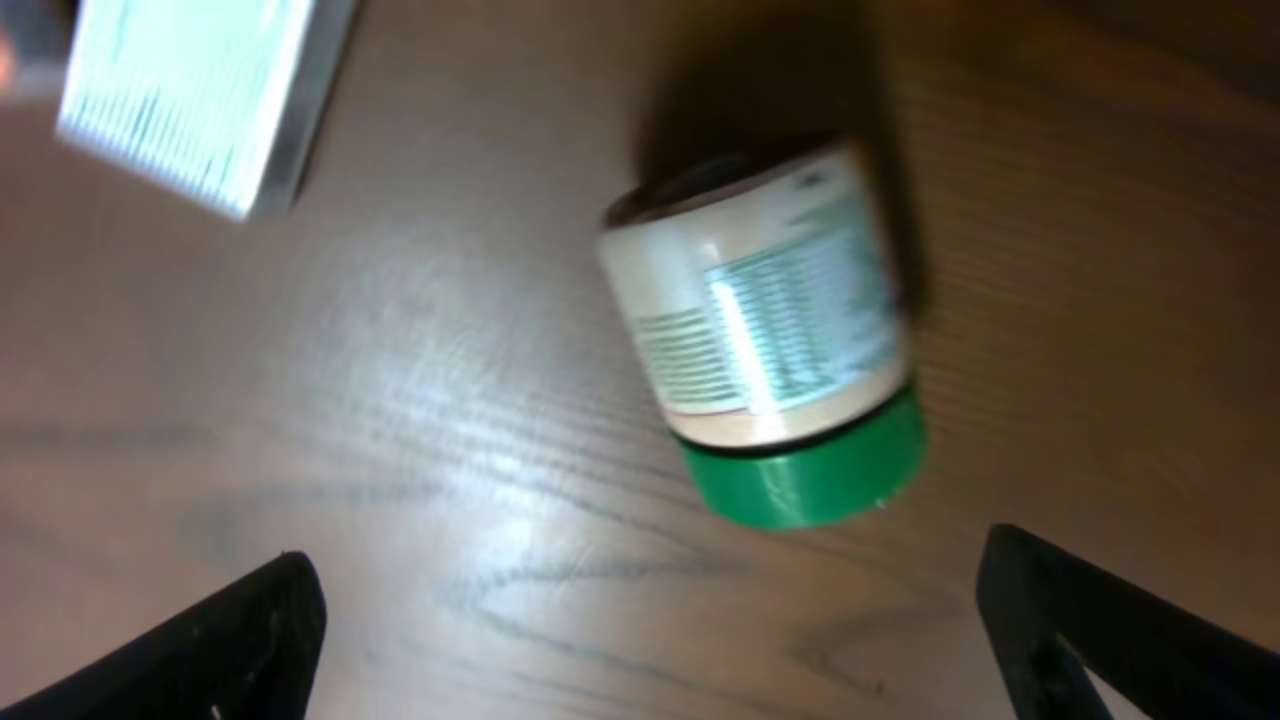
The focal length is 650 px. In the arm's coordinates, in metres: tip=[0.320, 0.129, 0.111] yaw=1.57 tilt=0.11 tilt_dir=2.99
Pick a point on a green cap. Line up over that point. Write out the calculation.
Green cap: pixel (803, 487)
Where the gripper would land: (630, 345)
Error right in the picture ≈ 0.043 m
Error up in the picture ≈ -0.019 m
Picture right, in the arm's axes = (cos(yaw), sin(yaw)) = (cos(1.57), sin(1.57)) = (0.001, 1.000)
Picture up, in the arm's axes = (-sin(yaw), cos(yaw)) = (-1.000, 0.001)
Move = error right × picture right + error up × picture up = 0.043 × (0.001, 1.000) + (-0.019) × (-1.000, 0.001) = (0.019, 0.043) m
New position = tip + move = (0.320, 0.129) + (0.019, 0.043) = (0.339, 0.172) m
Distance to move = √(0.019² + 0.043²) = 0.047 m
Already lined up (within 0.02 m)? 0.047 ≥ 0.02, so no
